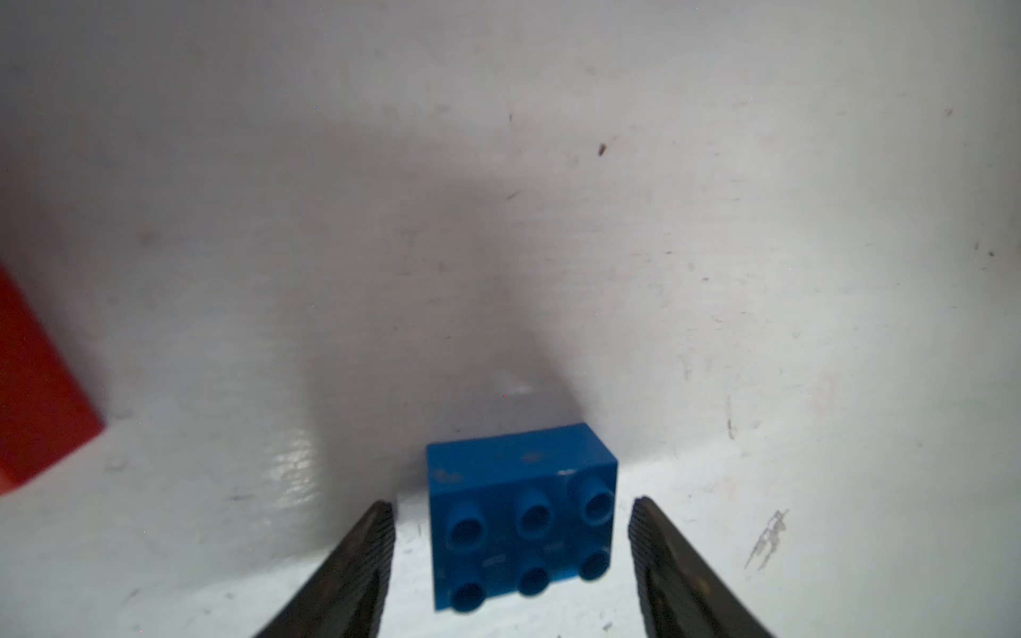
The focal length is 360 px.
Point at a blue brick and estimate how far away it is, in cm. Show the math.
Position in the image: (522, 493)
Opposite edges: (431, 530), (614, 505)
Span in the image = √((614 - 431)² + (530 - 505)²) = 185 px
Physical span ≈ 4.4 cm
Distance from the camera = focal length · physical span / span in the image = 360 · 4.4 / 185 = 8.6 cm
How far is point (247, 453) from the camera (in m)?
0.086
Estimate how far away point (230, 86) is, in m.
0.070
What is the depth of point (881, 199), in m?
0.117
